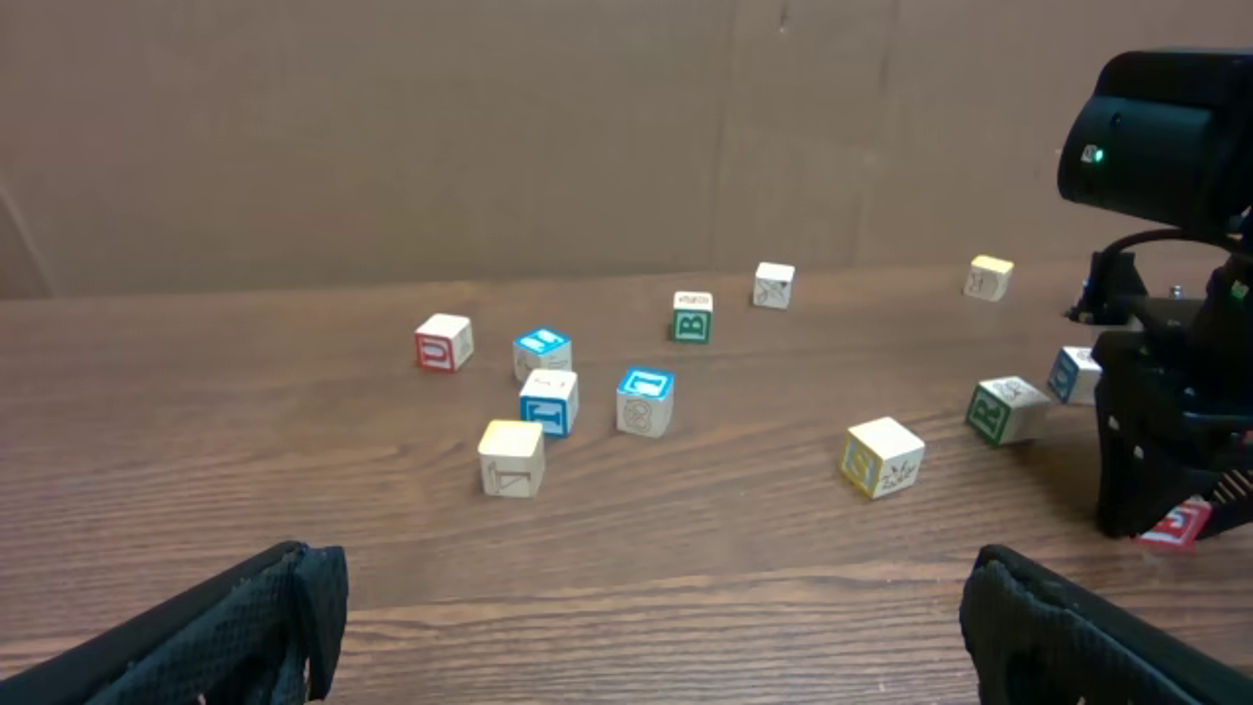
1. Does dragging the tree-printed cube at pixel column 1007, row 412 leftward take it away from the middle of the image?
No.
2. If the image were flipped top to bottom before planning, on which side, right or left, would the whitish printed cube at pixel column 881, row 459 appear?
Right.
